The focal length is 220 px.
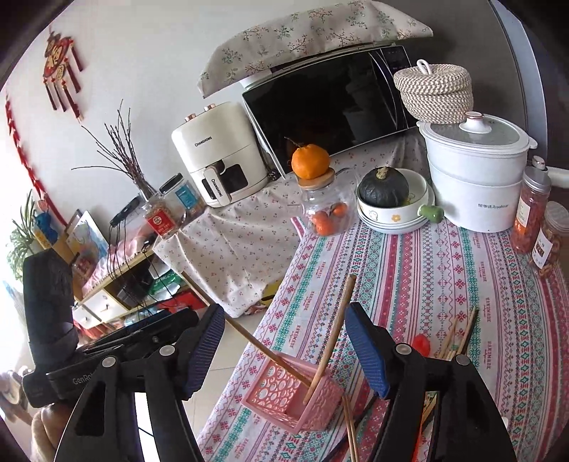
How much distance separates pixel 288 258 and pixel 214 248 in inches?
9.96

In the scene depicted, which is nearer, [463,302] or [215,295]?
[463,302]

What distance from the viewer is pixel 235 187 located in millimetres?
596

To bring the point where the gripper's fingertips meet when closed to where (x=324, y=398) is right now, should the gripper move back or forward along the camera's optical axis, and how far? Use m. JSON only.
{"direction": "forward", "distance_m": 0.061}

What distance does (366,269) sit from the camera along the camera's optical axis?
0.370m

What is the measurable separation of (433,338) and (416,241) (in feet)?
0.627

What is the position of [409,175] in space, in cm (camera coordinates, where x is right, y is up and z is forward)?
(25.6, 15.5, 38.5)

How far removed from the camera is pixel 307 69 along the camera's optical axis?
14.44 inches

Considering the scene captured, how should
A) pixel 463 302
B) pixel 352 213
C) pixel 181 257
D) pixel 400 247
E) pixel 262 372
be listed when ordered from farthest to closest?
pixel 181 257
pixel 352 213
pixel 400 247
pixel 463 302
pixel 262 372

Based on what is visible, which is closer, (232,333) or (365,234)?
(365,234)

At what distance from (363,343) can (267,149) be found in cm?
52.1

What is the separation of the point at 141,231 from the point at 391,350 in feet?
3.171

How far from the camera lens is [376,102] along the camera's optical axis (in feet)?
1.390

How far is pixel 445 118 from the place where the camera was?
0.261 metres

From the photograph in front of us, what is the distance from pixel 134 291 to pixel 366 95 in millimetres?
1164

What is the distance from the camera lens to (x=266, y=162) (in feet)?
2.031

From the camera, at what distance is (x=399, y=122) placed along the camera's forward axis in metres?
0.449

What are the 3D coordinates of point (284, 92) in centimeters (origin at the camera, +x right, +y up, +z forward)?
(-0.4, 35.3, 40.1)

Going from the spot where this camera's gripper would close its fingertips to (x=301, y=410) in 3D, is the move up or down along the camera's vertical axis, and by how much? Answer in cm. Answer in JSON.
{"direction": "down", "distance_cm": 18.0}

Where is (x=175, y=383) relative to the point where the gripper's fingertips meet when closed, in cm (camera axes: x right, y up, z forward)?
(-3.9, -0.9, -7.2)

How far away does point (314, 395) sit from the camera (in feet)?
0.566

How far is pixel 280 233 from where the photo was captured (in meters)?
0.700

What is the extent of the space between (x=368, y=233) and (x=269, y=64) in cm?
41.9

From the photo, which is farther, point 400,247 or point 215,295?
point 215,295

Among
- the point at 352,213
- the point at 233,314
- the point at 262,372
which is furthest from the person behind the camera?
the point at 233,314

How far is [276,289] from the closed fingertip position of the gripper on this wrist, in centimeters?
62.1

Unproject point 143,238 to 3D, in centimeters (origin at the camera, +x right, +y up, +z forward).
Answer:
(-57.7, 4.6, 75.3)
